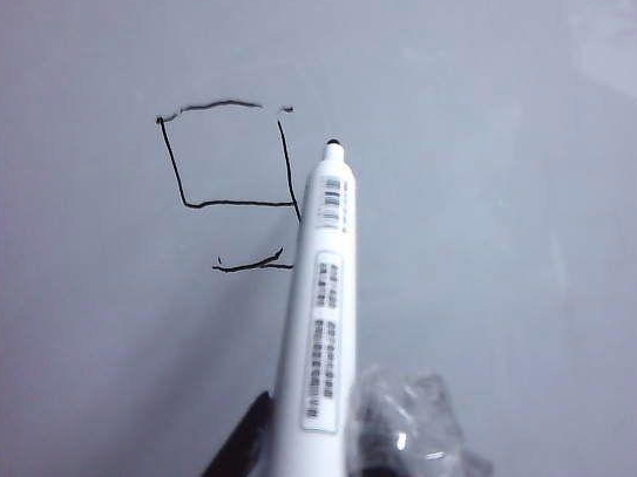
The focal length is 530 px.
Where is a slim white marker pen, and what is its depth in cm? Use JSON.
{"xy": [318, 351], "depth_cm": 9.7}
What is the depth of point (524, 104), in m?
0.275
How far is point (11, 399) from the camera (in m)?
0.405
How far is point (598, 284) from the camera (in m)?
0.314
